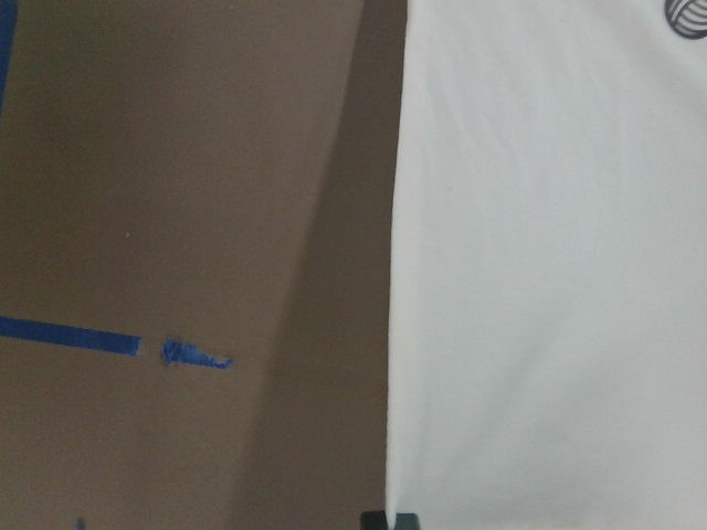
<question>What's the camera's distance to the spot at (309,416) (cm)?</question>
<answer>26.5cm.</answer>
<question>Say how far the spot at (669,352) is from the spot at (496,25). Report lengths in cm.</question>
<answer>19.2cm.</answer>
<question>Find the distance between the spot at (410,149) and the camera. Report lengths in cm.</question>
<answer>26.4cm.</answer>
